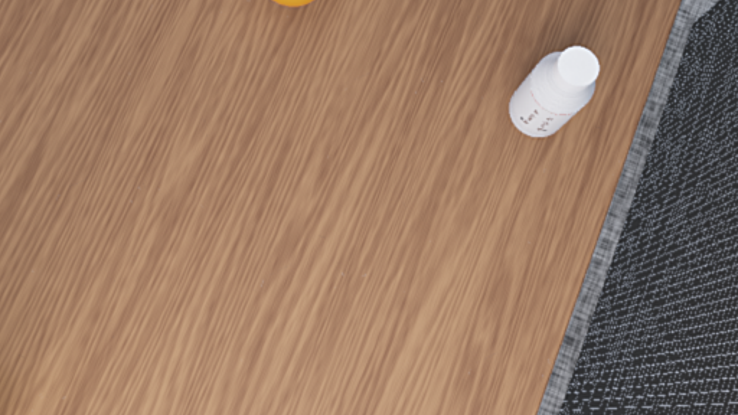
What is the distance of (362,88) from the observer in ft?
2.87

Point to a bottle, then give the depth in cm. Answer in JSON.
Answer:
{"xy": [554, 91], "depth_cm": 79.8}

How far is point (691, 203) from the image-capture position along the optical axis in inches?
60.93

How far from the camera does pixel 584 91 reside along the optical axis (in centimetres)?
79.8

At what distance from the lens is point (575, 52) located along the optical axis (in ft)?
2.57

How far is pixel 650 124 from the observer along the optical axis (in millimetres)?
1886
